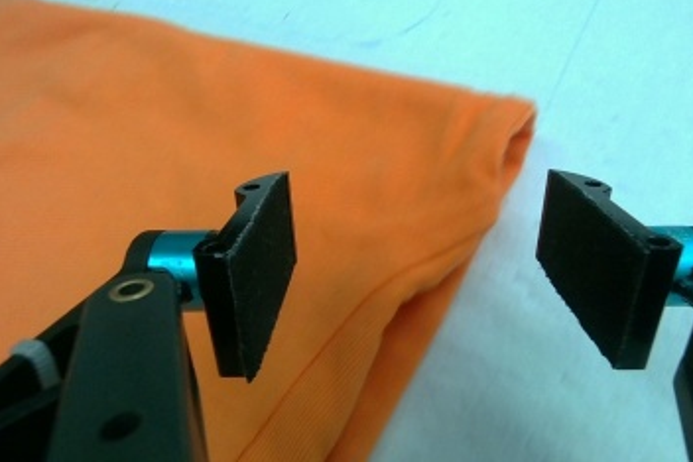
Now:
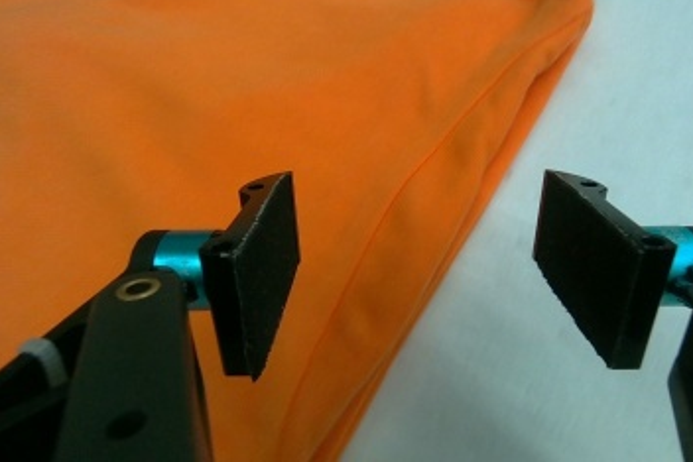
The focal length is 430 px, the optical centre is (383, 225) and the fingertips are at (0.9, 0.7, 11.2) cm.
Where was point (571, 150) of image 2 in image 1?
[574, 169]
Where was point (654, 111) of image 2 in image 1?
[662, 125]
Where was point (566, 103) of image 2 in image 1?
[566, 121]
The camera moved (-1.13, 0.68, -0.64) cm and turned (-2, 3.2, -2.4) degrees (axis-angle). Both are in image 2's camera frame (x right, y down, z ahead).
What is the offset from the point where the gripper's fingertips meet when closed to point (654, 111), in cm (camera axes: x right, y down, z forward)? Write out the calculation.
Same point in image 1: (662, 125)
Lens distortion: small
Without the rotation = (662, 125) rotated by (2, -3.2, 2.4) degrees = (635, 124)
Shift in x = 635 - 654 = -19 px
Pixels from centre = 635 - 383 = 252 px
Depth = (focal length · move right - pixels from centre · move ahead) / shift = (430 · (-1.13) - 252 · (-0.64)) / (-19) = (-485.9 - (-161.28)) / (-19) = -324.62 / (-19) = 17.1 cm
Right of the camera = (x - centre x) · depth / focal length = (654 - 383) · 17.1 / 430 = 10.8 cm
Down from the camera = (y - centre y) · depth / focal length = (111 - 225) · 17.1 / 430 = -4.5 cm
Offset = (right, down, depth) - fingertips = (10.8, -4.5, 17.1) - (0.9, 0.7, 11.2) = (9.9, -5.2, 5.9) cm
Would the fingertips close on that exact spot? no
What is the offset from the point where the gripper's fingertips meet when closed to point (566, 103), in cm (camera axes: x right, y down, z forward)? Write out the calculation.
Same point in image 1: (566, 121)
Lens distortion: small
Without the rotation = (566, 121) rotated by (2, -3.2, 2.4) degrees = (544, 115)
Shift in x = 544 - 566 = -22 px
Pixels from centre = 544 - 383 = 161 px
Depth = (focal length · move right - pixels from centre · move ahead) / shift = (430 · (-1.13) - 161 · (-0.64)) / (-22) = (-485.9 - (-103.04)) / (-22) = -382.86 / (-22) = 17.4 cm
Right of the camera = (x - centre x) · depth / focal length = (566 - 383) · 17.4 / 430 = 7.4 cm
Down from the camera = (y - centre y) · depth / focal length = (103 - 225) · 17.4 / 430 = -4.9 cm
Offset = (right, down, depth) - fingertips = (7.4, -4.9, 17.4) - (0.9, 0.7, 11.2) = (6.5, -5.6, 6.2) cm
Would the fingertips close on that exact spot? no
